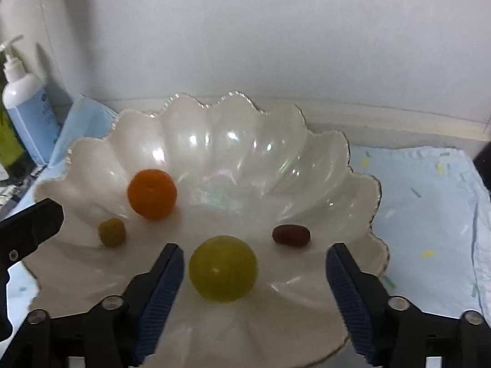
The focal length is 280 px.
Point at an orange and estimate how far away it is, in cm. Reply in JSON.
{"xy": [152, 194], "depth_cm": 23.7}
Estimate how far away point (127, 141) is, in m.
0.279
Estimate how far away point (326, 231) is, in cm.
22.2
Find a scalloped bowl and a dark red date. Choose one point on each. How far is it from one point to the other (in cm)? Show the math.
Scalloped bowl: at (360, 186), depth ≈ 20.8 cm
Dark red date: at (291, 235), depth ≈ 22.7 cm
Difference across the image ≈ 6.7 cm
Depth difference = 22.7 - 20.8 = 1.9 cm
Total distance = √(difference across the image² + depth difference²) = √(6.7² + 1.9²) = 7.0 cm
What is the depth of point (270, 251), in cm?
23.0
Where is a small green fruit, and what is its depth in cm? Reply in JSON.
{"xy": [111, 232], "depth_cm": 22.0}
